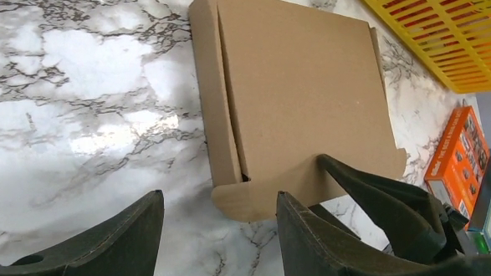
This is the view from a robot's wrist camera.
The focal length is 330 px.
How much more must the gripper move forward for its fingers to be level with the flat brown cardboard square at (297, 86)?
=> ~12 cm
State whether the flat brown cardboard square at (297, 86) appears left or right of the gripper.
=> right
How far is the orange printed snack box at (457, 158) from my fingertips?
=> ~44 cm
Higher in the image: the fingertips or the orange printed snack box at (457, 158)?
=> the orange printed snack box at (457, 158)
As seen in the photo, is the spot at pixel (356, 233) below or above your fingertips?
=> below
